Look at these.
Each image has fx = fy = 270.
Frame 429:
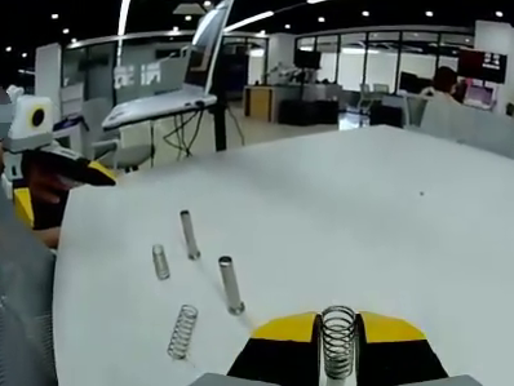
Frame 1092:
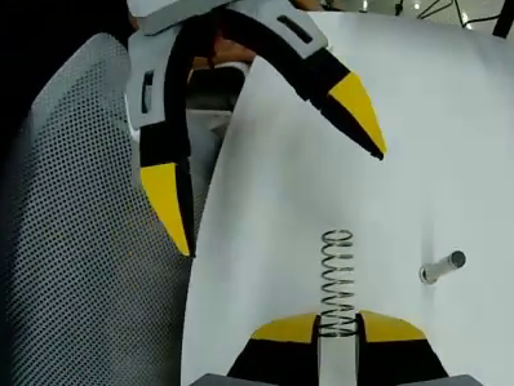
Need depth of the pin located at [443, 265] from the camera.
14.1cm
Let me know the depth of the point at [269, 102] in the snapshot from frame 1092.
29.8cm
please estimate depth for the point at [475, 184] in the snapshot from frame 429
46.3cm
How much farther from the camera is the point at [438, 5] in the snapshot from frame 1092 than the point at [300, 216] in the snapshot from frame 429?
116.7cm
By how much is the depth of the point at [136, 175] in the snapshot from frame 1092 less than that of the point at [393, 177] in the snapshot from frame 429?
28.4cm
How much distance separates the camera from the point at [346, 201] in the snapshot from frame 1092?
22.5cm
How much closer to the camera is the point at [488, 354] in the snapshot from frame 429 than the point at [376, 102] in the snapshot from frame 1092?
12.9cm
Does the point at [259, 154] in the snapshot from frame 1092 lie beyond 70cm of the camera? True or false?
false
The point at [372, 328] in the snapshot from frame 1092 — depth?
8.4cm
